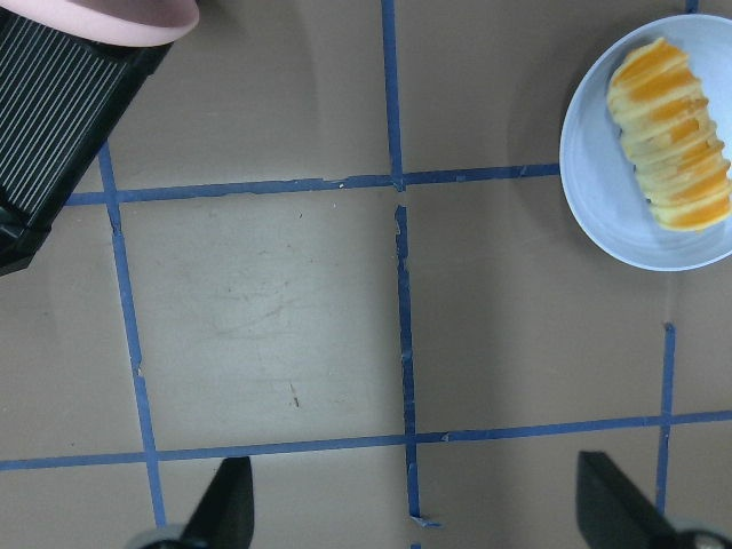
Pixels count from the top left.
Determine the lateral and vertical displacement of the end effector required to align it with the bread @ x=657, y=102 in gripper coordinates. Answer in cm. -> right 20.1, up 16.0
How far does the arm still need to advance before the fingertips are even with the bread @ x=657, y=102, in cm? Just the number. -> 25.6
